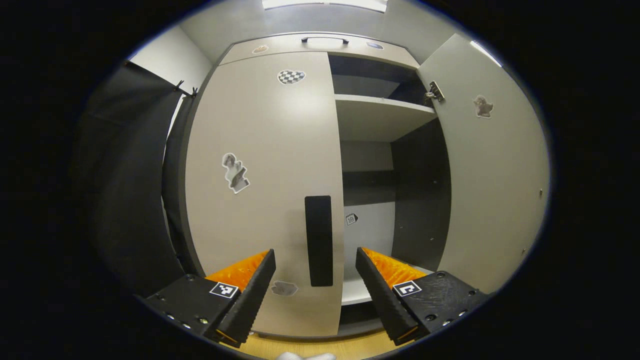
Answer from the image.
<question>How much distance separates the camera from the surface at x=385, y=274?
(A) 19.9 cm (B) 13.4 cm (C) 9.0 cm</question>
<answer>(C) 9.0 cm</answer>
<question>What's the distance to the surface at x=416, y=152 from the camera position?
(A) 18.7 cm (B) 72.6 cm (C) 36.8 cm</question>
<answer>(C) 36.8 cm</answer>
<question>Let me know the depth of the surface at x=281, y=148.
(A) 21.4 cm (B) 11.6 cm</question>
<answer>(A) 21.4 cm</answer>
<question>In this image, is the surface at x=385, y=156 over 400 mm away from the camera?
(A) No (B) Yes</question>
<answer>(B) Yes</answer>
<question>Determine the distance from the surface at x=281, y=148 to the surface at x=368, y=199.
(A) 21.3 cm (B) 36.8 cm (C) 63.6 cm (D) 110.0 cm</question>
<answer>(B) 36.8 cm</answer>
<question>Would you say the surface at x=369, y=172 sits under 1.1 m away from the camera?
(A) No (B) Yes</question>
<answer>(B) Yes</answer>
